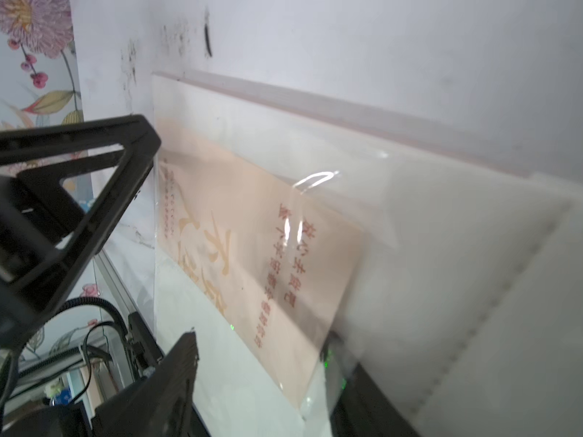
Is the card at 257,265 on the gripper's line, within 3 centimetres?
Yes
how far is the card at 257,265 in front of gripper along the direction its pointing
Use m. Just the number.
0.028
